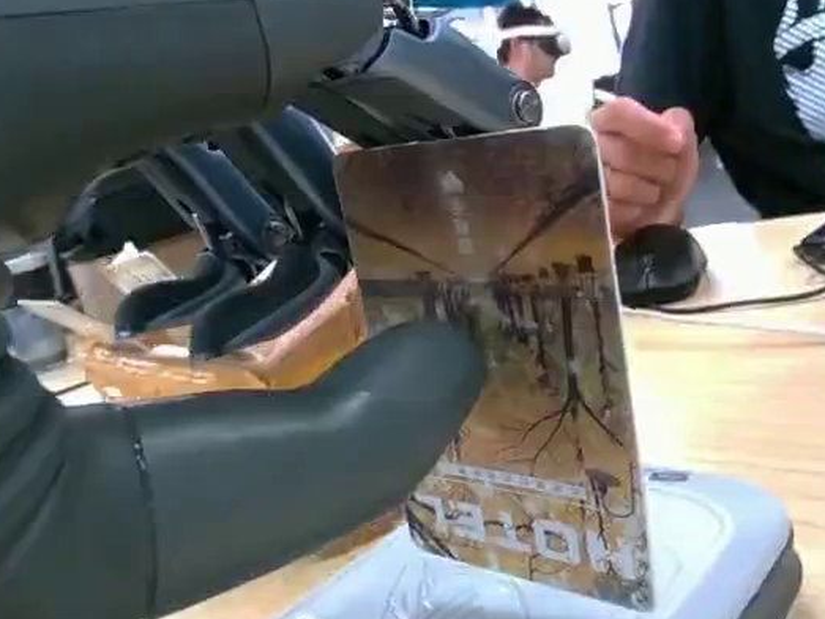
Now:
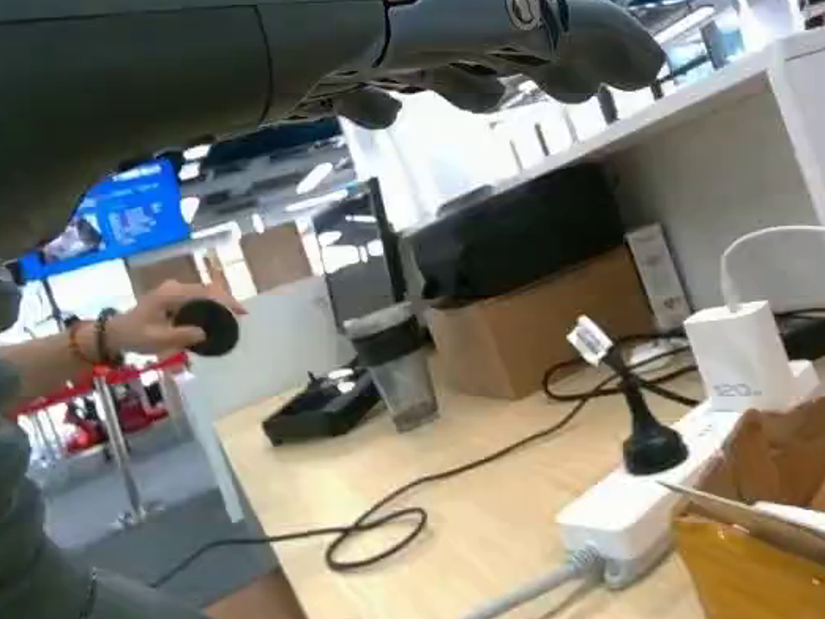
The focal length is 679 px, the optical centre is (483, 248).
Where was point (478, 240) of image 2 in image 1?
[114, 193]
